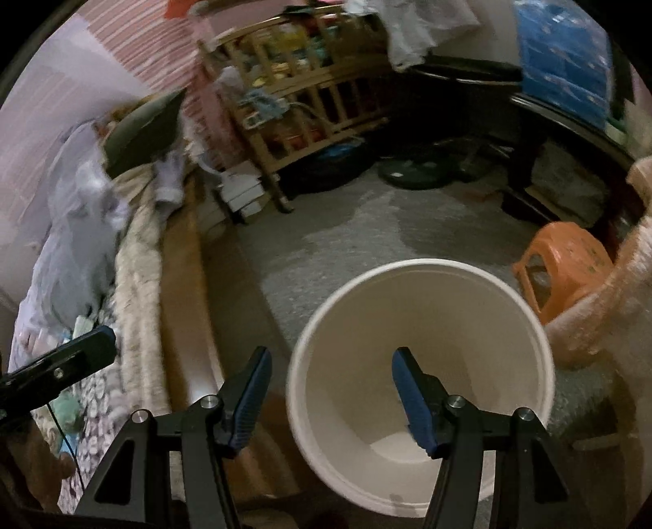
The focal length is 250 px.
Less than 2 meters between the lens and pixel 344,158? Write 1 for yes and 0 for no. 1
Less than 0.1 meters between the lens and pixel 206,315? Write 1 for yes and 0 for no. 0
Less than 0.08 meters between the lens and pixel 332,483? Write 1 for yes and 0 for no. 0
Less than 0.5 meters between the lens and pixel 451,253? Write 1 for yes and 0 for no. 0
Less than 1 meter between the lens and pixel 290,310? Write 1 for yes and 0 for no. 1
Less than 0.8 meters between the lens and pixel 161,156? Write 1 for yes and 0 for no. 1
